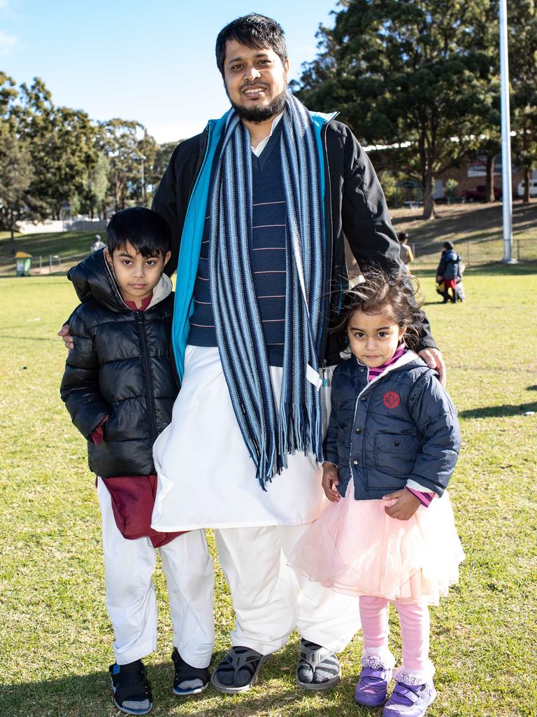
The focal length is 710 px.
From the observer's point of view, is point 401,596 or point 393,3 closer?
point 401,596

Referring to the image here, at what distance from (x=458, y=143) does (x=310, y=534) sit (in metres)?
38.0

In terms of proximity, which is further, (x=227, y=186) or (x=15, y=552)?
(x=15, y=552)

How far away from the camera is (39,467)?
17.0ft

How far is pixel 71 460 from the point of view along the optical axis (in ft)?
17.5

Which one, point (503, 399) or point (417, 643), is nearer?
point (417, 643)

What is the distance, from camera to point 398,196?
55438 millimetres

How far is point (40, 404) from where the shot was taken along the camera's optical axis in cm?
716

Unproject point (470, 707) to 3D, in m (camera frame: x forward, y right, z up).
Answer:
(2.41, 0.69, -1.19)

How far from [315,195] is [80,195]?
190 feet

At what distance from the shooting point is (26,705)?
2.52 metres

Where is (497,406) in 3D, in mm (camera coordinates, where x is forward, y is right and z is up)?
(6371, 2066, -432)

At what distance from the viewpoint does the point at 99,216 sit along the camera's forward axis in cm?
6919

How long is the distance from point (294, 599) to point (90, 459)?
3.27 ft

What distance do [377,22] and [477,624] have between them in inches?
1435

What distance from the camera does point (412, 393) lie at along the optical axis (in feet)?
7.89

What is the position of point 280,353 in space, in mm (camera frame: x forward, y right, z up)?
(2635, 43, 17)

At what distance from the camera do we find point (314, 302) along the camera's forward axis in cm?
256

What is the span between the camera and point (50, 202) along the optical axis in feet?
179

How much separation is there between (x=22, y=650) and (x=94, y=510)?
1499 millimetres

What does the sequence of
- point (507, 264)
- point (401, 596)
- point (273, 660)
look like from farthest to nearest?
1. point (507, 264)
2. point (273, 660)
3. point (401, 596)

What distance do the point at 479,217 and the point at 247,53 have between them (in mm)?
36055

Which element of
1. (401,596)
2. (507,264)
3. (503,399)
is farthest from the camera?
(507,264)
